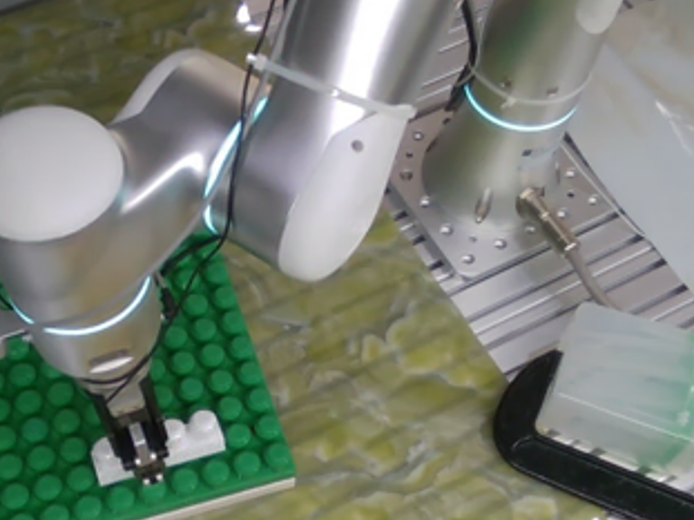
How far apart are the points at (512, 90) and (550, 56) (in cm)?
5.8
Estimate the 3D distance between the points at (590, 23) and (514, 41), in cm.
7.5
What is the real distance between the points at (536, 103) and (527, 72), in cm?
4.3
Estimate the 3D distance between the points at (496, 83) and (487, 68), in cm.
1.8
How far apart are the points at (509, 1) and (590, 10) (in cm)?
9.0
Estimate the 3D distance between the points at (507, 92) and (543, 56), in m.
0.061
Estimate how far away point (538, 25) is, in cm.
96.7
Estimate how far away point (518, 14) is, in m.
0.976
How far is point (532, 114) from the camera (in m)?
1.060
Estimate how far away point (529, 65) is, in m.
1.005
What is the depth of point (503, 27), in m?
1.000
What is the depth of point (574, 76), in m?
1.021
